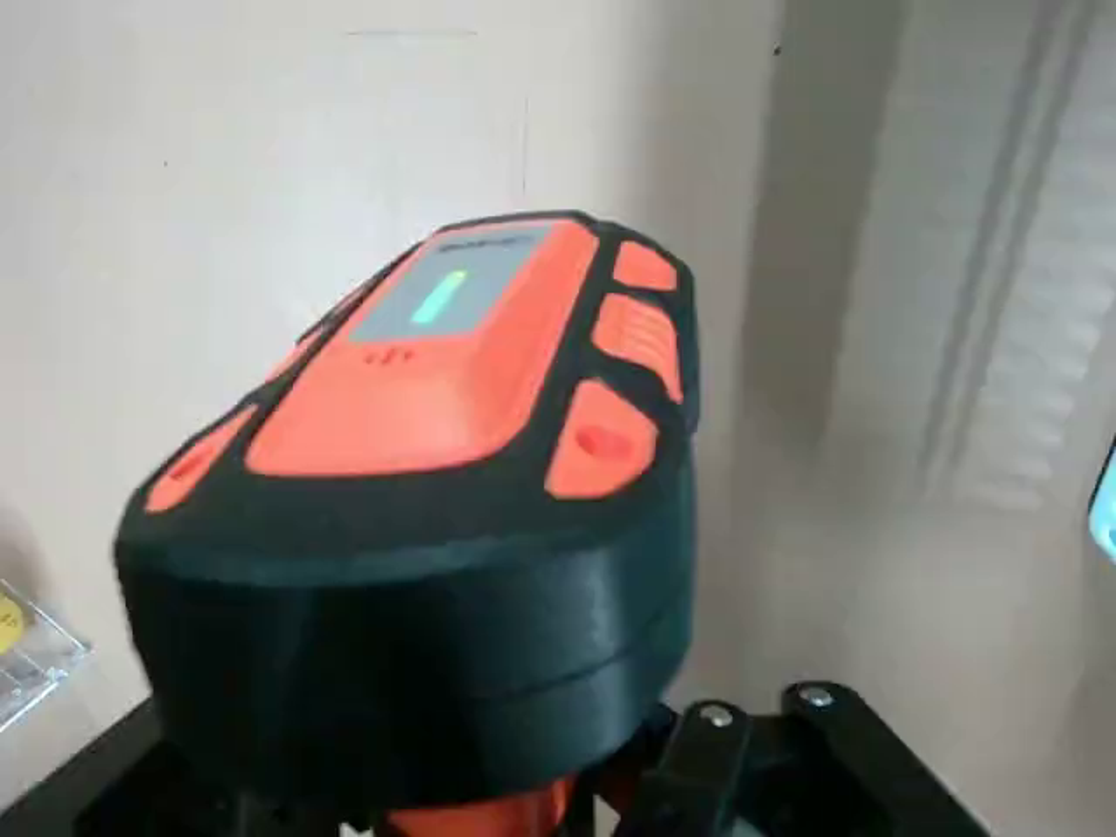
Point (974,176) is 0.0 cm above the table.
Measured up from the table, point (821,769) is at 28.1 cm.
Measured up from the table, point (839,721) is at 27.6 cm.
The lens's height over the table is 34.8 cm.
